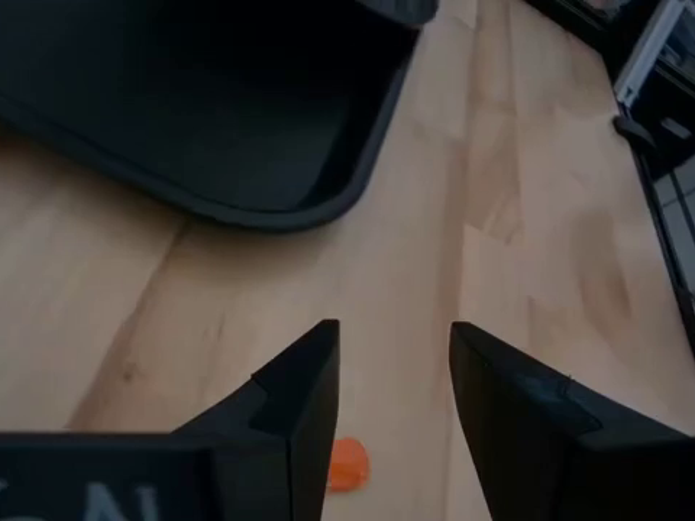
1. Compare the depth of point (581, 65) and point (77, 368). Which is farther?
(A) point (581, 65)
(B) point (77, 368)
A
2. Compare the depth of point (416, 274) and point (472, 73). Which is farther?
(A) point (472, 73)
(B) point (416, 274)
A
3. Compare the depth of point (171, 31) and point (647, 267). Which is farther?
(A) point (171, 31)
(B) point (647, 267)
B
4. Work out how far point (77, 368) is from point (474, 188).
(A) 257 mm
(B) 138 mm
A
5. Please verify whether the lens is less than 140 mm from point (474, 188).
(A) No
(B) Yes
A
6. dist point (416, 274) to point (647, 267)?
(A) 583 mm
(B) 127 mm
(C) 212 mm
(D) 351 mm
C
